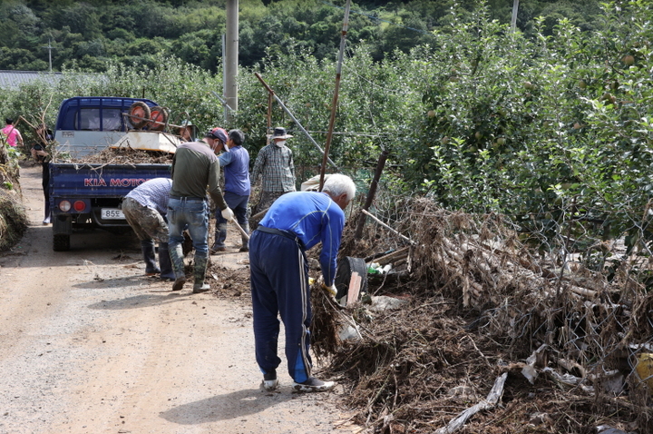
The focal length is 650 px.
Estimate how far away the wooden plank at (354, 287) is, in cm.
585.2
